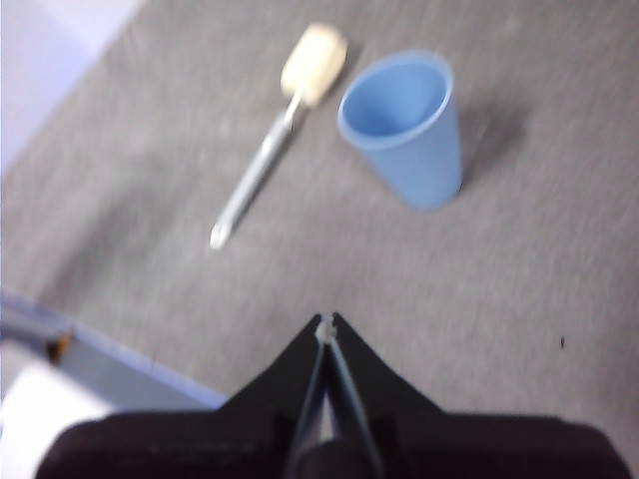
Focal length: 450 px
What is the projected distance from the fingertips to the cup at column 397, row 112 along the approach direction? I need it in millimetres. 263 mm in the pointing direction.
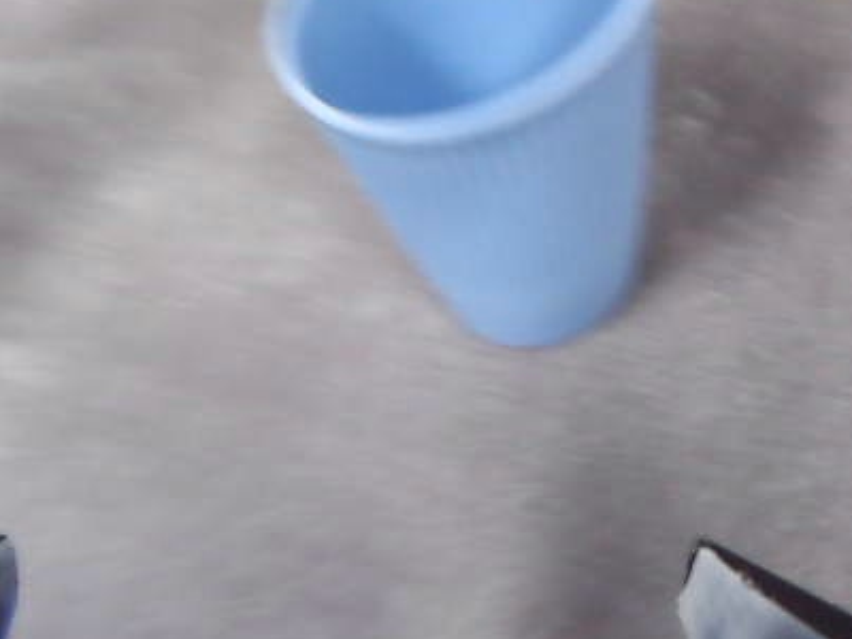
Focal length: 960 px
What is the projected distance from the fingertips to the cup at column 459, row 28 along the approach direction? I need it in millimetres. 149 mm in the pointing direction.
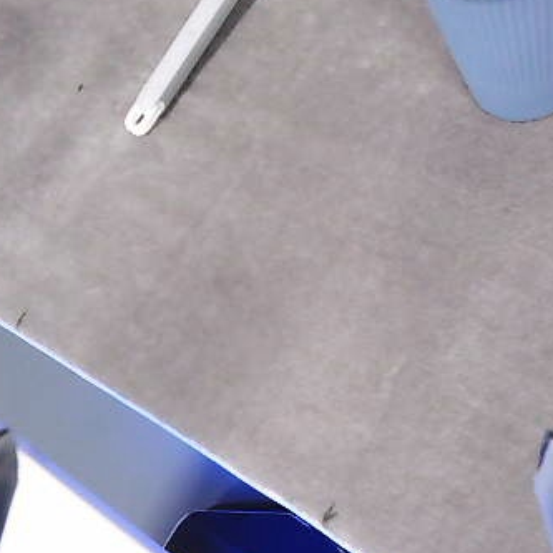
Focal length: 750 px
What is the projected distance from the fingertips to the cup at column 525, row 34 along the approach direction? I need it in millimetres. 197 mm in the pointing direction.
